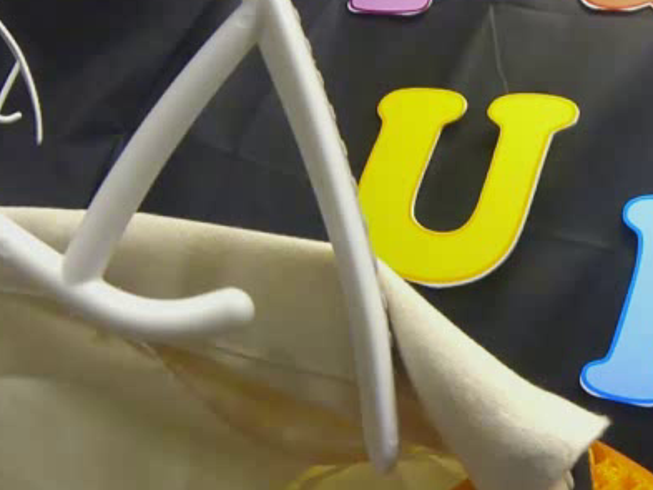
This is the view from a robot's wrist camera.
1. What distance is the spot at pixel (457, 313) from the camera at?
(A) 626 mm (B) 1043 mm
(A)
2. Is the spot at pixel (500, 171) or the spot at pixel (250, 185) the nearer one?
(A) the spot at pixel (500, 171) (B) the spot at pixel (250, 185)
(A)
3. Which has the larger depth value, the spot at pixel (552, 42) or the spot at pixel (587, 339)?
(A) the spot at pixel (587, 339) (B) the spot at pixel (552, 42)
(B)
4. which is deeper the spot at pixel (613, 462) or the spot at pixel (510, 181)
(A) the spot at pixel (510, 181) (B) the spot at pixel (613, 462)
(A)
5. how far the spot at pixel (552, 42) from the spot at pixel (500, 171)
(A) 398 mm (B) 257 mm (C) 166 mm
(B)
